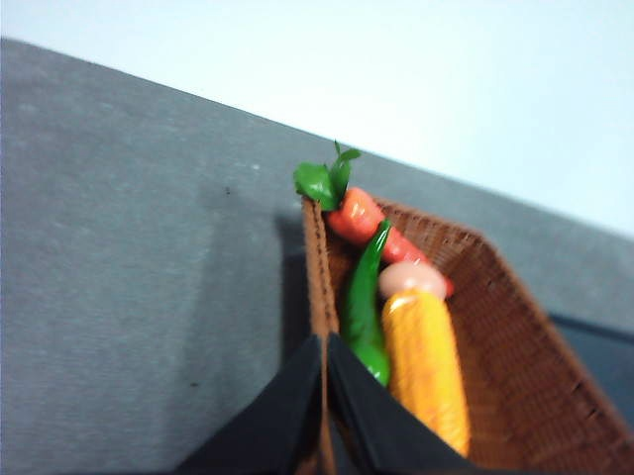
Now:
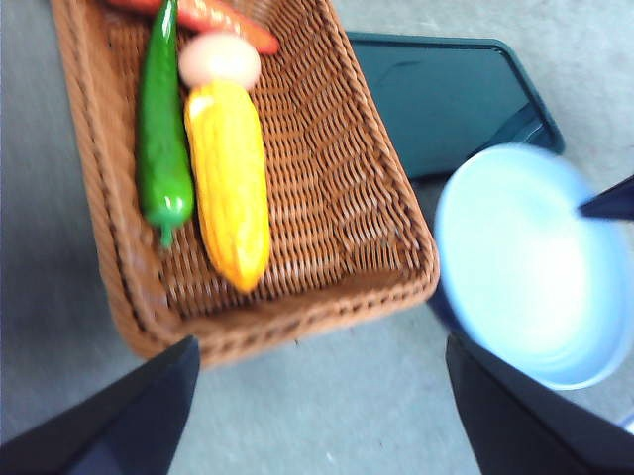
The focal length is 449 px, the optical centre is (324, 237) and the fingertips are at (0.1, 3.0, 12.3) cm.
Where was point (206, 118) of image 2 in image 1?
[407, 310]
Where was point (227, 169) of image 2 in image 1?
[426, 352]
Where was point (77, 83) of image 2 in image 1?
[318, 259]
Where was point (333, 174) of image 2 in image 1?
[516, 405]
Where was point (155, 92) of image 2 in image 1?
[360, 289]
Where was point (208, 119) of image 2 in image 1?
[409, 311]
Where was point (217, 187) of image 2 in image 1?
[417, 364]
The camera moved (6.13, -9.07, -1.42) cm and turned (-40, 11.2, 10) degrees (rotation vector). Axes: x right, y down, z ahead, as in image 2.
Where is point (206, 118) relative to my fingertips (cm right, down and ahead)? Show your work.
In image 1: (407, 310)
Lens distortion: small
With the camera's turn undone = (407, 310) rotated by (40, -11.2, -10) degrees = (303, -38)
Shift in y = -38 − 118 = -156 px
Pixels from centre = -38 − 237 = -275 px
Depth = (focal length × move down − pixels from centre × move ahead) ÷ shift = (449 × (-9.07) − (-275) × (-1.42)) ÷ (-156) = (-4072.43 − 390.5) ÷ (-156) = -4462.93 ÷ (-156) = 28.6 cm
Right of the camera = (x − centre x) × depth ÷ focal length = (206 − 324) × 28.6 ÷ 449 = -7.5 cm
Down from the camera = (y − centre y) × depth ÷ focal length = (118 − 237) × 28.6 ÷ 449 = -7.6 cm
Offset = (right, down, depth) − fingertips = (-7.5, -7.6, 28.6) − (0.1, 3.0, 12.3) = (-7.6, -10.6, 16.3) cm
Would the fingertips close on that exact spot? no
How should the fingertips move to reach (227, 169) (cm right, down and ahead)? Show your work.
In image 1: (426, 352)
Lens distortion: small
With the camera's turn undone = (426, 352) rotated by (40, -11.2, -10) degrees = (328, 10)
Shift in y = 10 − 169 = -159 px
Pixels from centre = 10 − 237 = -227 px
Depth = (focal length × move down − pixels from centre × move ahead) ÷ shift = (449 × (-9.07) − (-227) × (-1.42)) ÷ (-159) = (-4072.43 − 322.34) ÷ (-159) = -4394.77 ÷ (-159) = 27.6 cm
Right of the camera = (x − centre x) × depth ÷ focal length = (227 − 324) × 27.6 ÷ 449 = -6.0 cm
Down from the camera = (y − centre y) × depth ÷ focal length = (169 − 237) × 27.6 ÷ 449 = -4.2 cm
Offset = (right, down, depth) − fingertips = (-6.0, -4.2, 27.6) − (0.1, 3.0, 12.3) = (-6.1, -7.2, 15.3) cm
Would the fingertips close on that exact spot? no
